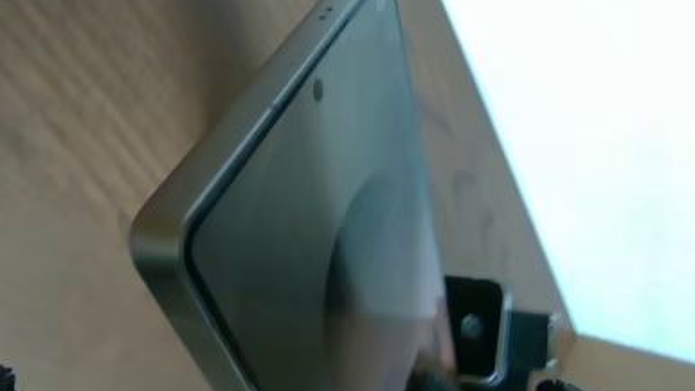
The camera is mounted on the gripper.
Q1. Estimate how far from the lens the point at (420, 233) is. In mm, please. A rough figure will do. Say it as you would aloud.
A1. one hundred forty-six millimetres

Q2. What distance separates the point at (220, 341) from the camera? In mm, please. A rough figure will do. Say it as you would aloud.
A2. seventy-five millimetres

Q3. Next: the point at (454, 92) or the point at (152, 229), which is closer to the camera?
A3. the point at (152, 229)

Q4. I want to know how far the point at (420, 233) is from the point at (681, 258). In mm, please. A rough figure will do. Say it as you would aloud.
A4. seven hundred five millimetres

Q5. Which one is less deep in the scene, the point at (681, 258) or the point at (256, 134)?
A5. the point at (256, 134)

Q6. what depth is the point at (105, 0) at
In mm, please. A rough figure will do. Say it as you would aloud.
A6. two hundred ninety-eight millimetres

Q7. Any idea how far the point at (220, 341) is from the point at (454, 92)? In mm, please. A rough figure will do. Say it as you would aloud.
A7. five hundred fifty-two millimetres

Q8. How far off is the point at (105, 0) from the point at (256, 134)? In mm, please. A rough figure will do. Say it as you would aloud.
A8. two hundred sixty-four millimetres

